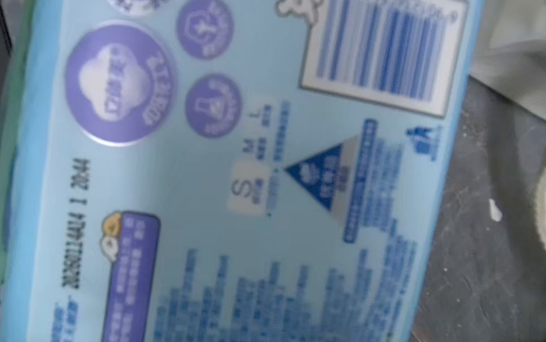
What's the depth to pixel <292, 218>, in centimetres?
Depth: 8.2 cm.
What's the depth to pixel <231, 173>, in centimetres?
Depth: 7.6 cm.
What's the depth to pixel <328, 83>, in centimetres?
Depth: 8.3 cm.
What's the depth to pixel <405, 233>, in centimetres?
Depth: 9.4 cm.
